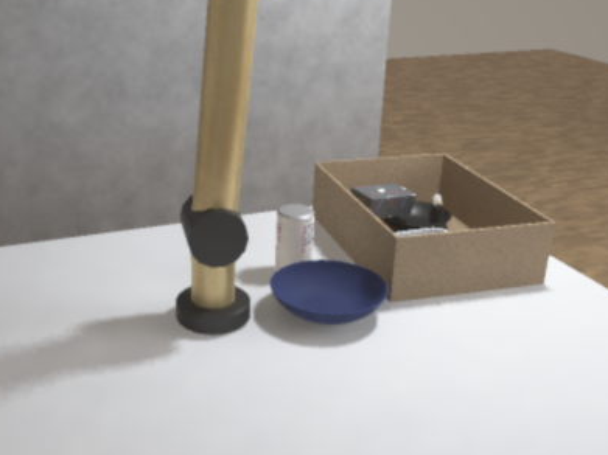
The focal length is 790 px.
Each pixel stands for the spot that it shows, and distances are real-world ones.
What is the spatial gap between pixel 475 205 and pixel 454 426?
2.229ft

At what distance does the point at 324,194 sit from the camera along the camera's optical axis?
160.9cm

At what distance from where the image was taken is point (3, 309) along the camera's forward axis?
1257 mm

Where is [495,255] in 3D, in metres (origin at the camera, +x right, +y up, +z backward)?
(0.329, -0.048, -1.379)

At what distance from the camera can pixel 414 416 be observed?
1.056 metres

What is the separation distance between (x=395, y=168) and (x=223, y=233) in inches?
25.46

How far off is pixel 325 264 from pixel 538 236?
0.373 meters

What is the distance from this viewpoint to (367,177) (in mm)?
1696

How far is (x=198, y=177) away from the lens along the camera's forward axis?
1155 millimetres

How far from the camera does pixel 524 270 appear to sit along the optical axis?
1414 mm

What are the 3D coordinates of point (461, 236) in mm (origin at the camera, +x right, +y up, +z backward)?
(263, -16, -1340)

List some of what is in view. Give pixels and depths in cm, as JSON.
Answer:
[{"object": "box", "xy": [386, 199], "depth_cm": 157.1}, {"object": "bowl", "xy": [328, 291], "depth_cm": 136.0}, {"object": "can", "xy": [294, 235], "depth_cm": 137.1}]

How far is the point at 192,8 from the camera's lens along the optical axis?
1.757 m

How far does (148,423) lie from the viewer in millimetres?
1010
